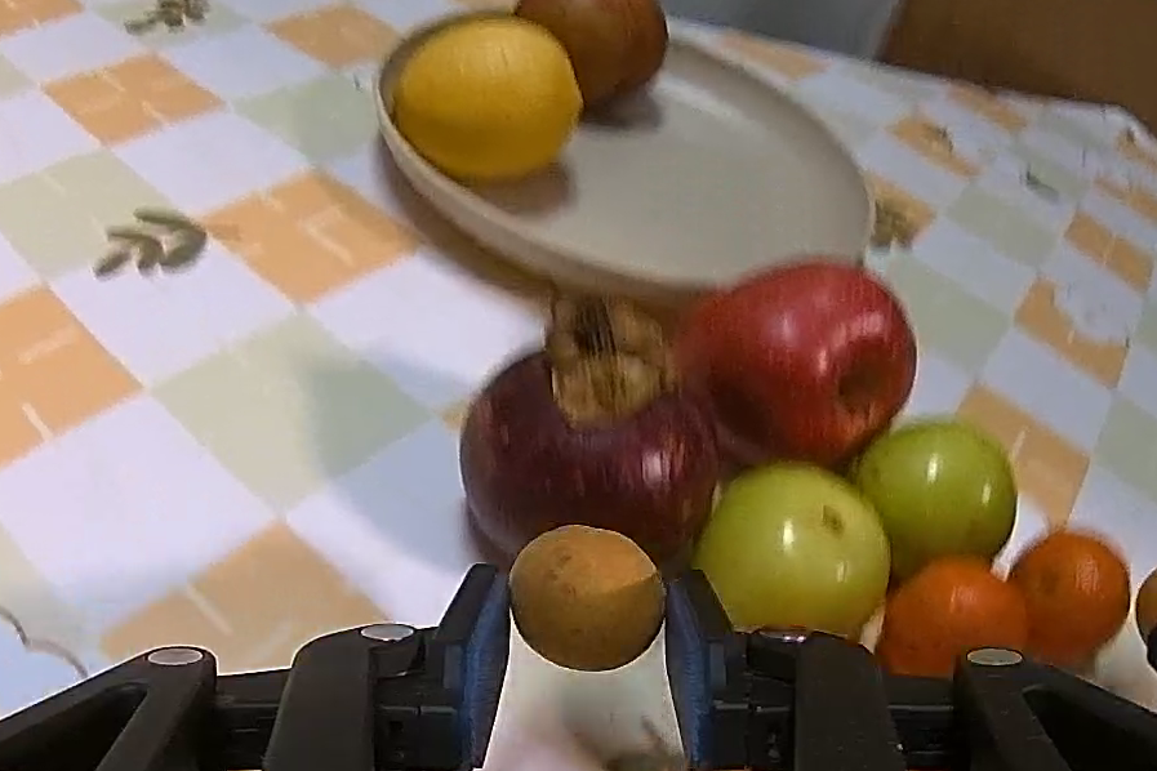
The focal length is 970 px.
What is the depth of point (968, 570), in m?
0.219
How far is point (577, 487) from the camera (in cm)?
19.6
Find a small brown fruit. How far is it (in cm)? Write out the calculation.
Position in the image: (586, 600)
Endpoints: (586, 526), (586, 671)
Span in the image = 671 - 526 = 145 px
Real span ≈ 2.3 cm
Depth = focal length × real span / span in the image = 970 × 2.3 / 145 = 15.4 cm
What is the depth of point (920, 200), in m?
0.430
